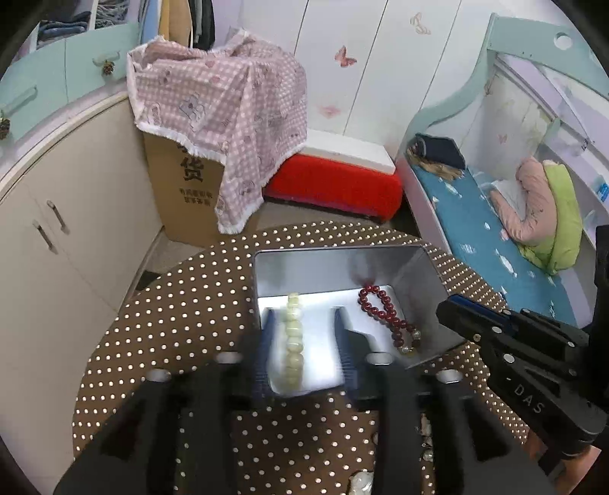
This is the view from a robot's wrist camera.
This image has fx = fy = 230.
farthest of point (455, 195) and point (222, 422):
Point (455, 195)
depth at point (333, 171):
117 cm
point (348, 240) distance from lens:
28 cm
depth to point (270, 182):
125 cm
nearest pick (point (408, 347), point (373, 372)):
Point (373, 372)
